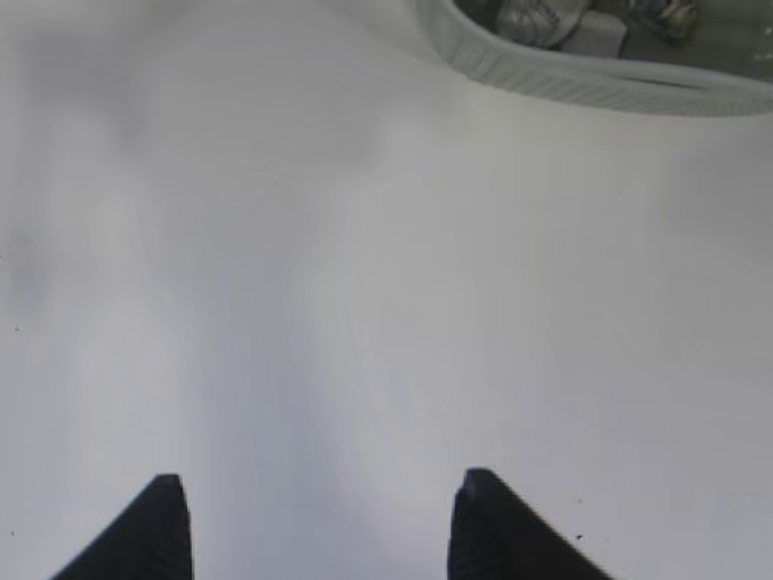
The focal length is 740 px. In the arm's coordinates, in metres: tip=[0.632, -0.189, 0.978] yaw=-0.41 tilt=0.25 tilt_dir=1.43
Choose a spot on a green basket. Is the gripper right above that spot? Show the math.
Green basket: at (645, 87)
Spot straight below the gripper: (336, 313)
Error right in the image ≈ 0.089 m
Error up in the image ≈ 0.077 m
Image right, in the arm's axes = (cos(yaw), sin(yaw)) = (cos(-0.41), sin(-0.41)) = (0.917, -0.399)
Image up, in the arm's axes = (-sin(yaw), cos(yaw)) = (0.399, 0.917)
Move = error right × image right + error up × image up = 0.089 × (0.917, -0.399) + 0.077 × (0.399, 0.917) = (0.112, 0.035) m
Goal = tip + move = (0.632, -0.189) + (0.112, 0.035) = (0.744, -0.154) m
Distance to move = √(0.112² + 0.035²) = 0.117 m
Lined up (within 0.02 m)? 0.117 ≥ 0.02, so no
